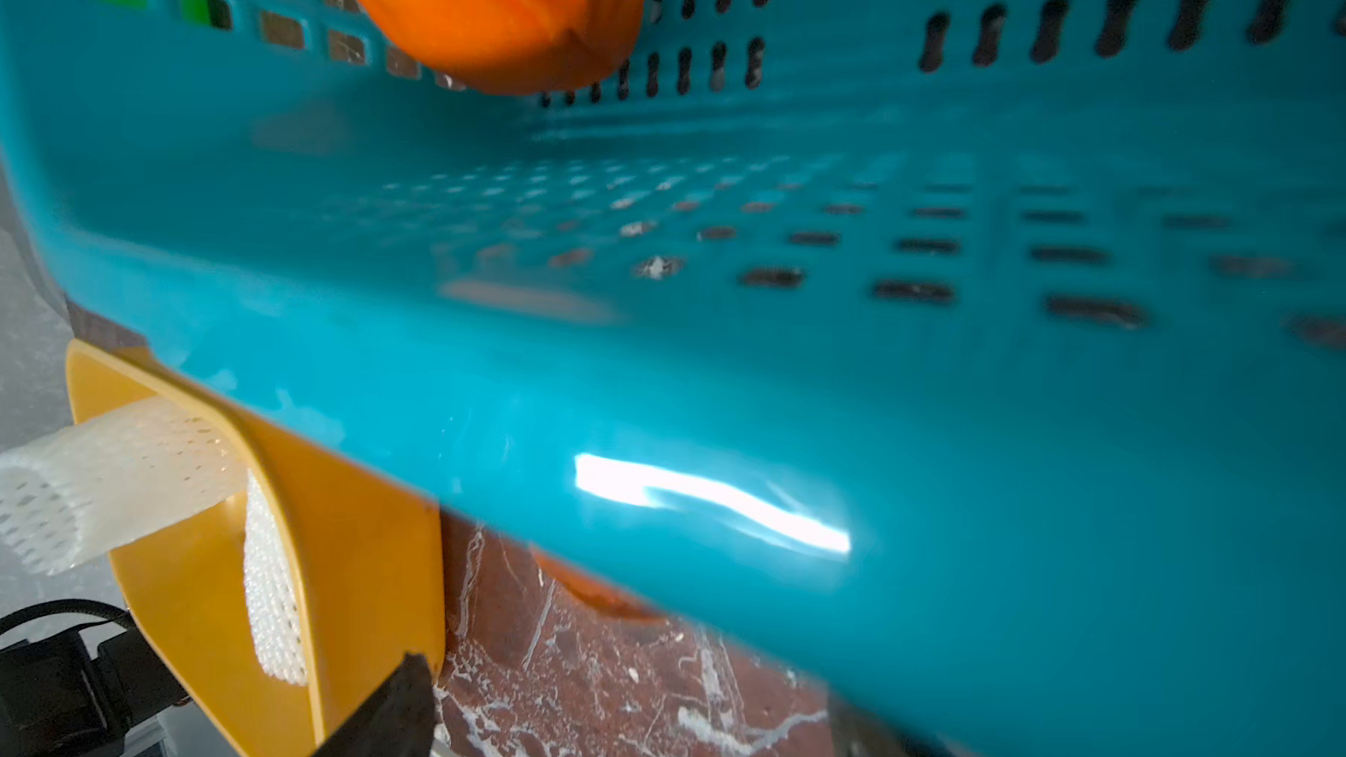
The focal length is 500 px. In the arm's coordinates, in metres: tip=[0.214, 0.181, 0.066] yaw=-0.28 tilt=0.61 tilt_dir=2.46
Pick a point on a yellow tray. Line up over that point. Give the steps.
Yellow tray: at (358, 528)
Spot straight below the gripper: (739, 540)
Offset right in the image ~ -0.123 m
Offset up in the image ~ -0.014 m (as if seen from straight overhead; perspective puts the point's pixel above the landing spot)
Image right, in the arm's axes = (cos(yaw), sin(yaw)) = (cos(-0.28), sin(-0.28)) = (0.961, -0.276)
Image up, in the arm's axes = (-sin(yaw), cos(yaw)) = (0.276, 0.961)
Move = offset right * image right + offset up * image up = -0.123 * (0.961, -0.276) + (-0.014) * (0.276, 0.961) = (-0.122, 0.020) m
Goal = tip + move = (0.214, 0.181) + (-0.122, 0.020) = (0.092, 0.201) m
Length of the move = sqrt((-0.122)**2 + 0.020**2) = 0.124 m
Lined up already (within 0.02 m)? 0.124 >= 0.02, so no
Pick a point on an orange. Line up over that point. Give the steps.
Orange: at (526, 20)
Spot straight below the gripper: (739, 540)
Offset right in the image ~ -0.026 m
Offset up in the image ~ 0.110 m
Image right, in the arm's axes = (cos(yaw), sin(yaw)) = (cos(-0.28), sin(-0.28)) = (0.961, -0.276)
Image up, in the arm's axes = (-sin(yaw), cos(yaw)) = (0.276, 0.961)
Move = offset right * image right + offset up * image up = -0.026 * (0.961, -0.276) + 0.110 * (0.276, 0.961) = (0.005, 0.113) m
Goal = tip + move = (0.214, 0.181) + (0.005, 0.113) = (0.219, 0.294) m
Length of the move = sqrt(0.005**2 + 0.113**2) = 0.113 m
Lined up already (within 0.02 m)? 0.113 >= 0.02, so no
